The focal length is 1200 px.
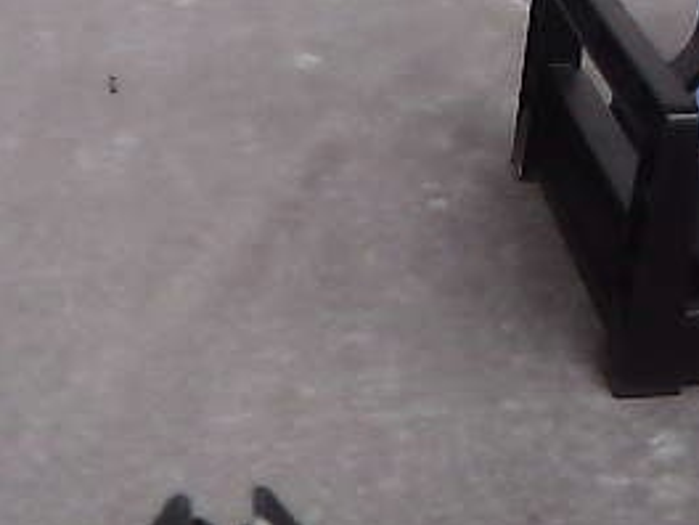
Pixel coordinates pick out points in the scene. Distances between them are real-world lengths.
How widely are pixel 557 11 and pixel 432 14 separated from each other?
156mm

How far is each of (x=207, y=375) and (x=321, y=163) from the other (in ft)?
0.386

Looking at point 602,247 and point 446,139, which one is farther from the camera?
point 446,139

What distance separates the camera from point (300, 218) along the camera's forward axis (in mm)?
383

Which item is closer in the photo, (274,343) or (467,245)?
(274,343)

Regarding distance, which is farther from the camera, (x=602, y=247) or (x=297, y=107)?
(x=297, y=107)

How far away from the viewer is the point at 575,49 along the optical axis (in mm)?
380

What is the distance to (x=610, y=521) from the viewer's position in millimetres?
280

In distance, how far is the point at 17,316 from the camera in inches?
13.29

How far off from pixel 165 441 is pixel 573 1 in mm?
166

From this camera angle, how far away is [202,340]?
33.0 cm

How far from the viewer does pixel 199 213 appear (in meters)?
0.385

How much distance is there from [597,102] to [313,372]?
119 mm

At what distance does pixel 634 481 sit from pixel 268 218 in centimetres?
14.5

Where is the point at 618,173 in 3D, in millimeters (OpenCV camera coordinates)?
(70, -23, 325)

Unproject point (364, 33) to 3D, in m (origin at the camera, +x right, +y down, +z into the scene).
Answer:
(0.006, -0.095, 0.502)

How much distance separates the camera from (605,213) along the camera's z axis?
331mm

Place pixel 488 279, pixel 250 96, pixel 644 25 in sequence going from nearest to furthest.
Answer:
pixel 488 279 < pixel 250 96 < pixel 644 25

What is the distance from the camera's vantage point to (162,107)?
17.59 inches

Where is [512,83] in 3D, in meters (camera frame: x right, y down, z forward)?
(0.061, -0.068, 0.463)

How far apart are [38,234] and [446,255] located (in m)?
0.127

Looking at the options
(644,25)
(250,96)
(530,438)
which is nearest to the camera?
(530,438)

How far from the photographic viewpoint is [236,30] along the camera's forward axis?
505mm
